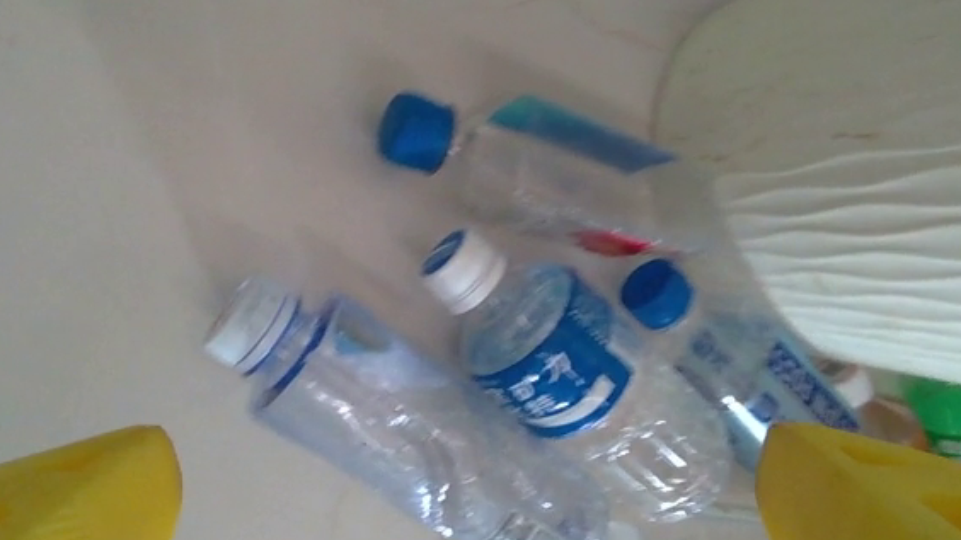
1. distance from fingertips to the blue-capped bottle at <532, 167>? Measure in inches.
Around 7.6 inches to the blue-capped bottle at <532, 167>.
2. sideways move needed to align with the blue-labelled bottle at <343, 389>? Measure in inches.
1.7 inches to the left or so.
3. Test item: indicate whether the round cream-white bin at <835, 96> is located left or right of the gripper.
Right, no doubt.
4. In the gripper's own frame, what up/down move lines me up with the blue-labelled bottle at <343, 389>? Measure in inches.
It's 3.4 inches down in the gripper's frame.
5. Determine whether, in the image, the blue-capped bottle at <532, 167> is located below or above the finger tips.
In the image, the blue-capped bottle at <532, 167> is above the finger tips.
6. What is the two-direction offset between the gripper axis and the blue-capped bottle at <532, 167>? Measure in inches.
It's 1.1 inches to the right and 1.2 inches down.
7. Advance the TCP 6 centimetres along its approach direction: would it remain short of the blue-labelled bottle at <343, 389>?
Yes
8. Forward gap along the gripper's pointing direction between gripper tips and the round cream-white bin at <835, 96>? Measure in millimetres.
Still 195 millimetres.
